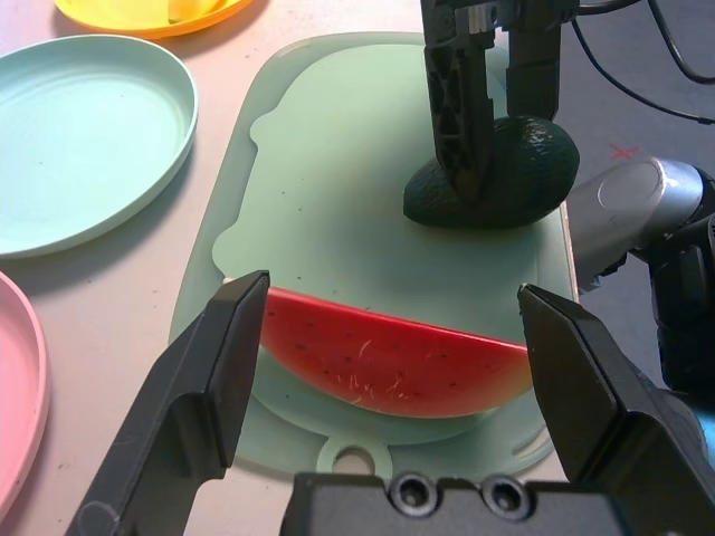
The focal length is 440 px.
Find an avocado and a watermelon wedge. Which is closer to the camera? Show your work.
Avocado: at (532, 170), depth ≈ 23.3 cm
Watermelon wedge: at (383, 363), depth ≈ 16.5 cm
Depths: 16.5 < 23.3
Answer: watermelon wedge
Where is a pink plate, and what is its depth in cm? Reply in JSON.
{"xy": [24, 352], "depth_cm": 21.8}
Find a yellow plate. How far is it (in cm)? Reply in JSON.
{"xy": [130, 17], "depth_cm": 36.8}
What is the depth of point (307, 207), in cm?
27.7
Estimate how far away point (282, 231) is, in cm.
26.7
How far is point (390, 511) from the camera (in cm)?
5.7
